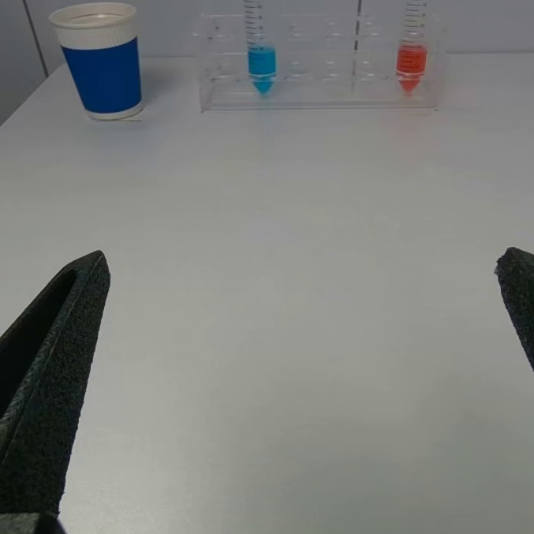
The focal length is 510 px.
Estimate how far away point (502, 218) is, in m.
0.37
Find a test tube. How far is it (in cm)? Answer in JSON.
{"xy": [262, 57], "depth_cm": 49.8}
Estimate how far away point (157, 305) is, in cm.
30.8
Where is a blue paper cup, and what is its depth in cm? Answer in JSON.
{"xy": [97, 32], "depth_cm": 45.1}
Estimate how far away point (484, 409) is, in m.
0.25
